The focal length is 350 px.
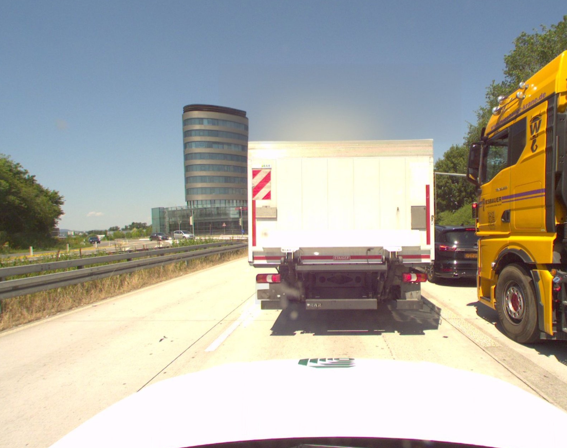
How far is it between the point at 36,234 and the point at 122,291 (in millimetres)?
48042

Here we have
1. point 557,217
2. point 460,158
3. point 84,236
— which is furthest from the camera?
point 84,236

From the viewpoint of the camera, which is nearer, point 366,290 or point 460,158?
point 366,290

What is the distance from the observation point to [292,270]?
7.02 m

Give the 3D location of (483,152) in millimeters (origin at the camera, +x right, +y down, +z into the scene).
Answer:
(3370, -1194, 5473)

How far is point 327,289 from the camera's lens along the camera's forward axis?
5283mm

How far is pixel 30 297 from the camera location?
766 centimetres

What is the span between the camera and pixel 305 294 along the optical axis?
522 centimetres

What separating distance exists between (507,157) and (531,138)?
85cm

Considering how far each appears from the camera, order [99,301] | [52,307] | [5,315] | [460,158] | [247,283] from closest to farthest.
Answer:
[5,315] < [52,307] < [99,301] < [247,283] < [460,158]

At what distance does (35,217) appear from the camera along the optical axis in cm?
4295

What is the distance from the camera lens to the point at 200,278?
11.4 metres

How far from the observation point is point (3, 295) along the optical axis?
260 inches

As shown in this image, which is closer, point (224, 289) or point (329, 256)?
point (329, 256)

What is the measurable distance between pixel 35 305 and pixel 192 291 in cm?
302

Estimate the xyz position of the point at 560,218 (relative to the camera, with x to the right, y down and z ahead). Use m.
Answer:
(3.32, -0.06, 3.77)

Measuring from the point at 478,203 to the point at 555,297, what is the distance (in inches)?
89.6

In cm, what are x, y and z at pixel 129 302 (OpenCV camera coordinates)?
(-331, 169, 793)

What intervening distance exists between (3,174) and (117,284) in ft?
119

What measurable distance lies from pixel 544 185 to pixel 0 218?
45.4 m

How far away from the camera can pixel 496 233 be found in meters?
4.87

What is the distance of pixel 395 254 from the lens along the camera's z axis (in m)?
4.61
